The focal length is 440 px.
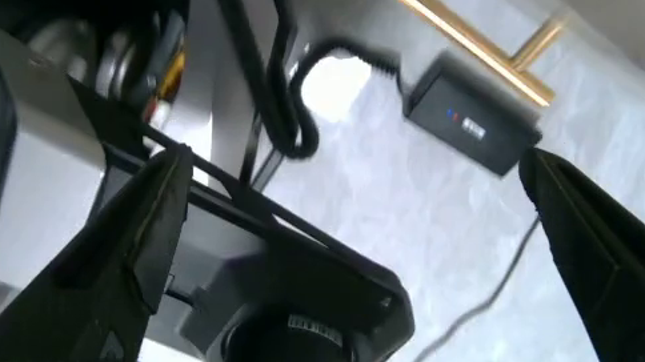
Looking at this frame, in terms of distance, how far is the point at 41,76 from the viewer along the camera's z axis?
26.1 cm

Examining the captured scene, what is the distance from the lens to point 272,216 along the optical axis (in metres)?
0.29

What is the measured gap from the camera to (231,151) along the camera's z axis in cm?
51.1

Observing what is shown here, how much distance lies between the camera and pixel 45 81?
258 millimetres

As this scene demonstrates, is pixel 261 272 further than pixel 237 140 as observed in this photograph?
No

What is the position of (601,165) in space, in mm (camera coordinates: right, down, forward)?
(455, -25, 700)

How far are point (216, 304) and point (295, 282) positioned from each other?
5.7cm

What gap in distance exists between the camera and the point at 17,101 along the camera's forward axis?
8.95 inches

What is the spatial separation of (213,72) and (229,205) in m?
0.22

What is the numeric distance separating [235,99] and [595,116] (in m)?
0.57

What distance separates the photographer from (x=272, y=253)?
0.908 ft

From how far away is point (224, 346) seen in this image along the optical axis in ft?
0.98

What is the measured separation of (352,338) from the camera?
0.29 meters

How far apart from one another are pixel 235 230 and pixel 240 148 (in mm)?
256

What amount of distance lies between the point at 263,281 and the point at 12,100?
17.3cm

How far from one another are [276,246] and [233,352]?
2.84 inches

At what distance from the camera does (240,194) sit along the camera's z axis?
0.29m

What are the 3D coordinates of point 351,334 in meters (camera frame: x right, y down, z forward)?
(0.019, 0.102, 0.292)

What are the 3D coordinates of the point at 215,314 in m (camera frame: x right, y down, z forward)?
(-0.072, 0.090, 0.296)
